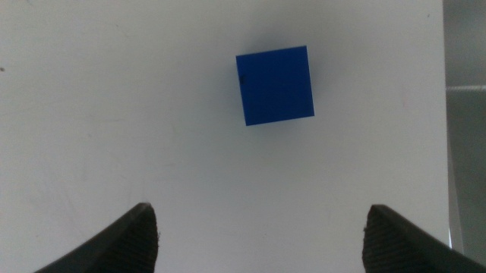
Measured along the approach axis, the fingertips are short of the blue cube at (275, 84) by 0.132 metres.
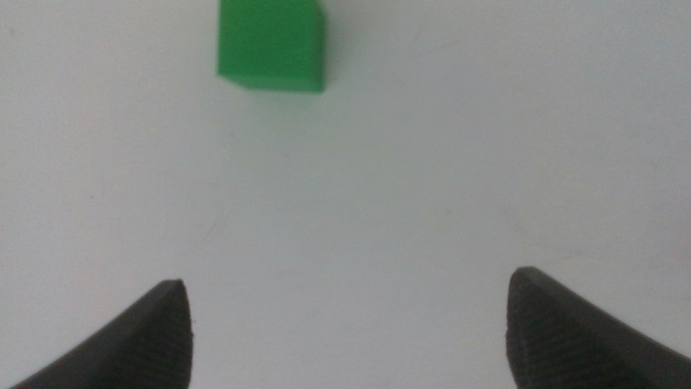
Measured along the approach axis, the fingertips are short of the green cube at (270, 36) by 0.178 metres.
